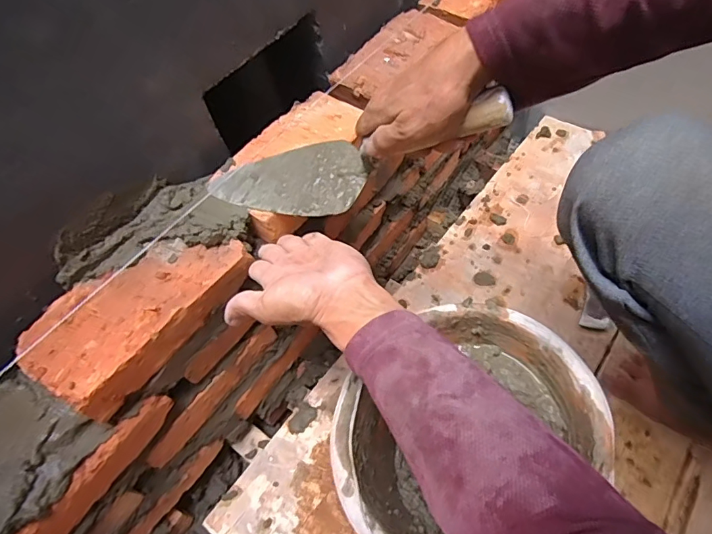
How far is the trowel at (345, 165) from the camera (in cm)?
44.2
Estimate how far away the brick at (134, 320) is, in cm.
42.4
